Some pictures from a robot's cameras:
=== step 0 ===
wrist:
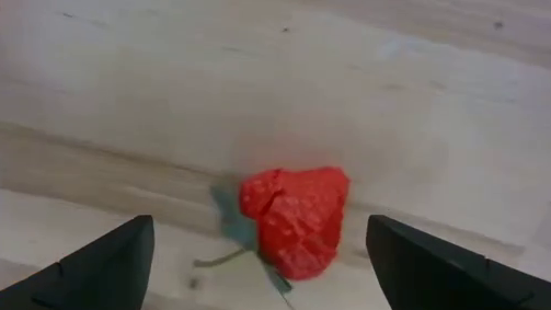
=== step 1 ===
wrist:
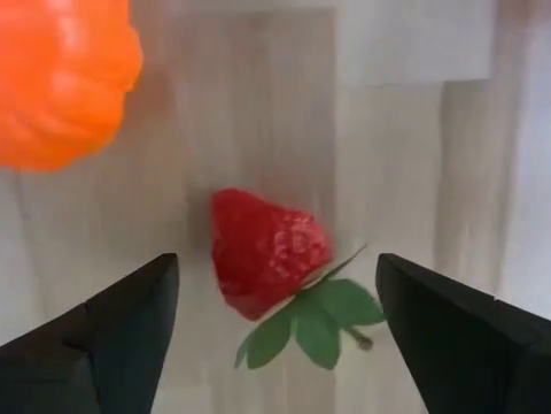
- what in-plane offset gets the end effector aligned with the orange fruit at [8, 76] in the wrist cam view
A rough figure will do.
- left 5 cm / up 5 cm
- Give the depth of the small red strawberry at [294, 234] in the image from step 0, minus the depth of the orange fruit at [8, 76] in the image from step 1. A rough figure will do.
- 4 cm
